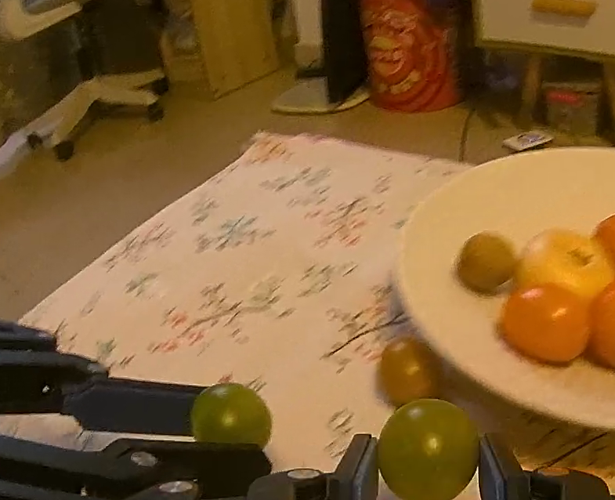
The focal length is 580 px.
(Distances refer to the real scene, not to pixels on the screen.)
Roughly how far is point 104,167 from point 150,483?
1552mm

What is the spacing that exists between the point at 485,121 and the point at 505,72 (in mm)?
132

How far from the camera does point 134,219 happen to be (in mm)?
1252

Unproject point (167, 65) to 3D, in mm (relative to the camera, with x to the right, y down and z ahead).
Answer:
(-492, -624, 1881)

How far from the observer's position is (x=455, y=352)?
21.0 cm

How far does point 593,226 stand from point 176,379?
242 mm

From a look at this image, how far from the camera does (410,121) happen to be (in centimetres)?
131.2

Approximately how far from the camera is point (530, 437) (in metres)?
0.22

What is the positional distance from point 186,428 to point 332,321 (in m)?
0.13

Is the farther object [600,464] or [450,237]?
[450,237]

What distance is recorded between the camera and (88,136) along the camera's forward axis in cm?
183.5

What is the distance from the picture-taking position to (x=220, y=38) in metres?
1.74

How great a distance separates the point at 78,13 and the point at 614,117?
58.47 inches

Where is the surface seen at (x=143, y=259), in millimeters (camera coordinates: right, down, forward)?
(-114, 4, 393)

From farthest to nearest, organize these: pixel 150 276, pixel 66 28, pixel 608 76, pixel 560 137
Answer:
1. pixel 66 28
2. pixel 560 137
3. pixel 608 76
4. pixel 150 276

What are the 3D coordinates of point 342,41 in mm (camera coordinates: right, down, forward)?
(68, -503, 1346)

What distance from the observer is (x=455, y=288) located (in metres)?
0.26

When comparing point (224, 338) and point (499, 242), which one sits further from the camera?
point (224, 338)

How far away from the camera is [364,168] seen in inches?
17.20

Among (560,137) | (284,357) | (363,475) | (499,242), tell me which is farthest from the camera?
(560,137)

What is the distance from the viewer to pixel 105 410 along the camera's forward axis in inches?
6.96

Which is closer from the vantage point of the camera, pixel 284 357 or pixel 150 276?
pixel 284 357

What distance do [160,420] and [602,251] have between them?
20.3 cm
